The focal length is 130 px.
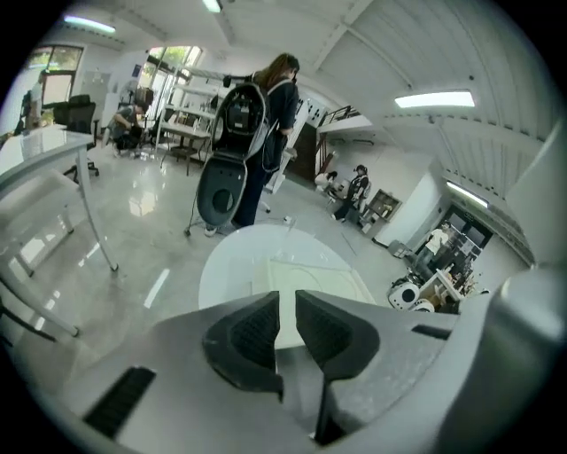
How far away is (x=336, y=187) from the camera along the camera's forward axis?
4571 mm

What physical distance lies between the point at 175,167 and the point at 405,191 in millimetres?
5351

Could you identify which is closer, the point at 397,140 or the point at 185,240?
the point at 185,240

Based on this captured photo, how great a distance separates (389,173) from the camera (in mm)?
3365

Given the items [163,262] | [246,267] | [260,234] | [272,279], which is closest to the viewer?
[272,279]

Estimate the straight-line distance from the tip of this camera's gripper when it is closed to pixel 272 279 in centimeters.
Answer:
10.2

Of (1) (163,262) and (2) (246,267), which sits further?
(1) (163,262)

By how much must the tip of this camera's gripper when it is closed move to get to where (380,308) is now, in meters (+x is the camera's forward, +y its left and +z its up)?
(-0.048, -0.049, 0.004)

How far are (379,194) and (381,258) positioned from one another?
1954 millimetres

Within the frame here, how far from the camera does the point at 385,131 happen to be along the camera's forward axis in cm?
265.4

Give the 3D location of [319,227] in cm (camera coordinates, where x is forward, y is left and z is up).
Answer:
(248.5, -66.2, -3.6)

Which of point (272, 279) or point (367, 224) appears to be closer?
point (272, 279)

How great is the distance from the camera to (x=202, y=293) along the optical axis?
0.639 feet

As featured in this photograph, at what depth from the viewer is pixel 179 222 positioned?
1135mm

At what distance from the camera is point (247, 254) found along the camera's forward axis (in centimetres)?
31.9

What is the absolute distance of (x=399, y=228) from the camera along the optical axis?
316.1 centimetres

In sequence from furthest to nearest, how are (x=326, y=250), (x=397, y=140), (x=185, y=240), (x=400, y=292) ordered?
(x=397, y=140) > (x=400, y=292) > (x=185, y=240) > (x=326, y=250)

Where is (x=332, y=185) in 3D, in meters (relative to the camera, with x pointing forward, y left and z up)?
(4.314, -1.642, 1.357)

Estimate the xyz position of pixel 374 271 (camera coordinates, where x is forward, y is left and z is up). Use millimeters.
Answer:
(2096, -1631, -841)

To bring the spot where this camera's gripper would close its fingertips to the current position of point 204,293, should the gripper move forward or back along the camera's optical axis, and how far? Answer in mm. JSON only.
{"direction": "forward", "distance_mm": 87}

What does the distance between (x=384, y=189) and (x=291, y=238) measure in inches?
173.45

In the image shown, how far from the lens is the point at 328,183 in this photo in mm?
4150

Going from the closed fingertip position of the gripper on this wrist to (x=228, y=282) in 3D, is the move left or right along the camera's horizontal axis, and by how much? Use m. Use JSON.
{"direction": "left", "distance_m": 0.117}

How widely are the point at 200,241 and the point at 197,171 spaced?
1714mm

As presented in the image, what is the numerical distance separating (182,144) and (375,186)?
5.147 meters

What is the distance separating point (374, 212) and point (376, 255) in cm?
124.6

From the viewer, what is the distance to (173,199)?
1315 millimetres
